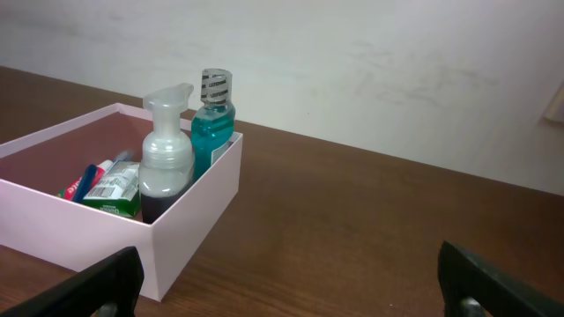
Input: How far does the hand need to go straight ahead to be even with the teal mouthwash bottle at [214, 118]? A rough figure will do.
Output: It's 9in.
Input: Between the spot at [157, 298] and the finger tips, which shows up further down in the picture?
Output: In the picture, the spot at [157, 298] appears further down.
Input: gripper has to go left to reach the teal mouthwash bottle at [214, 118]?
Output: Yes
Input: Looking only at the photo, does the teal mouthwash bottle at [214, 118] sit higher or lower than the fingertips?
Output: In the photo, the teal mouthwash bottle at [214, 118] appears higher than the fingertips.
